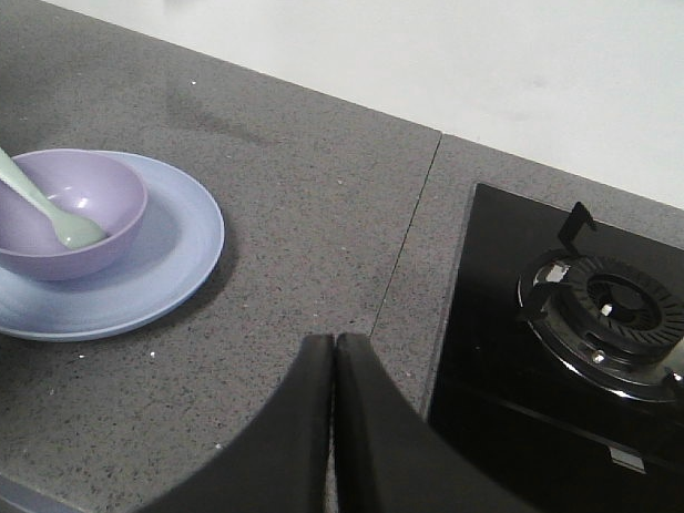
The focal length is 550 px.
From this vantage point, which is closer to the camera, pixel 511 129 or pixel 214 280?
pixel 214 280

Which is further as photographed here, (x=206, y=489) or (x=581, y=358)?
(x=581, y=358)

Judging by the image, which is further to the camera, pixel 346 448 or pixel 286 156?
pixel 286 156

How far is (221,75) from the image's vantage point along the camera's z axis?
2.402ft

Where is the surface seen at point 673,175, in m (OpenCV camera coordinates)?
(0.411, -0.101, 0.680)

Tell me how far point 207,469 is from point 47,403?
35.6 centimetres

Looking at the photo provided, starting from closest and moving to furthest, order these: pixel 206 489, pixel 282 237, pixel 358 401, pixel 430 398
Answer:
pixel 206 489 < pixel 358 401 < pixel 430 398 < pixel 282 237

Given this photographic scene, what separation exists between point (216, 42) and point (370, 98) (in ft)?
0.752

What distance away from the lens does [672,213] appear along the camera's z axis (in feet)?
2.263

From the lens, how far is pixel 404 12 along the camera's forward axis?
653mm

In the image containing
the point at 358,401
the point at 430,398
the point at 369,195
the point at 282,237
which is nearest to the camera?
the point at 358,401

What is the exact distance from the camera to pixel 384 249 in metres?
0.539

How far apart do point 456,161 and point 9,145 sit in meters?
0.499

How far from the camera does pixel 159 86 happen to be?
68.3cm

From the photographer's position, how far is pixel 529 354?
46.8 cm

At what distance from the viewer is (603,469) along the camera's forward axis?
1.325ft

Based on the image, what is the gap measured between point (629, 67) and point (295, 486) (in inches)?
27.13

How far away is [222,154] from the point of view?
605 mm

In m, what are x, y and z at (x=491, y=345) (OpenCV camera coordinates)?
(0.128, 0.075, 0.468)

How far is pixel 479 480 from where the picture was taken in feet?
0.222

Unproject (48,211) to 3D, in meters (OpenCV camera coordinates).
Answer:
(-0.234, -0.036, 0.437)

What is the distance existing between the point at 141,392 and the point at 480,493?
14.30 inches

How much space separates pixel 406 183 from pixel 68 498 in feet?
1.459
